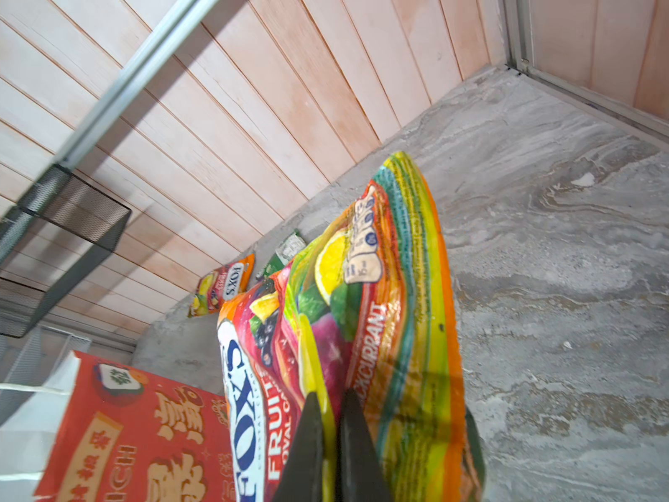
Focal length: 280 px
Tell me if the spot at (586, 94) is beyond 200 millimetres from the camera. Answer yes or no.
yes

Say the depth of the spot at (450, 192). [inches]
17.7 inches

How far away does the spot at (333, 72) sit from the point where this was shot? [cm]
50.1 centimetres

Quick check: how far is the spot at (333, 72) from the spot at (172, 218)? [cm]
45.0 centimetres

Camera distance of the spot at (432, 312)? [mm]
89 millimetres

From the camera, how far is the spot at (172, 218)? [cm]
62.6 centimetres

